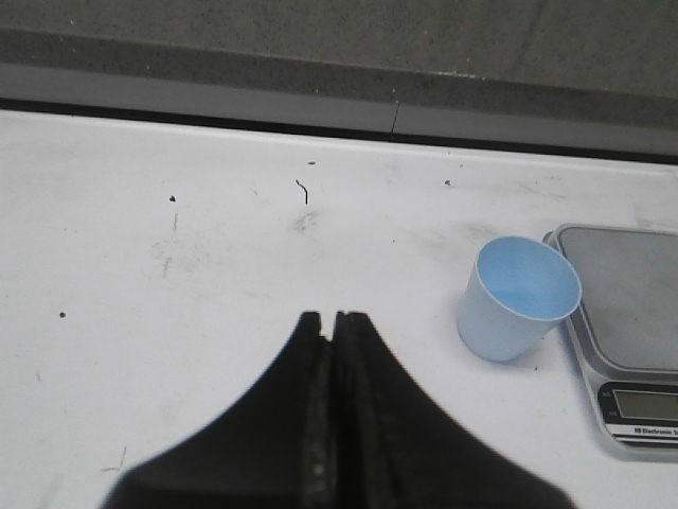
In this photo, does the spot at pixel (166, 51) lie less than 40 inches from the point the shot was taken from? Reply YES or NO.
YES.
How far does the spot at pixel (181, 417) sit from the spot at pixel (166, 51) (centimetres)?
Roughly 33.5 centimetres.
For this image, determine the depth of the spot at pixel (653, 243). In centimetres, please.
Roughly 47.6 centimetres.
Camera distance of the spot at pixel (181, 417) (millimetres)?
Roughly 363 millimetres.
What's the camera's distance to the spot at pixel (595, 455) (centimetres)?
Roughly 38.0 centimetres.
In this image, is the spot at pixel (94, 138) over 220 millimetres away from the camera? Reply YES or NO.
YES.
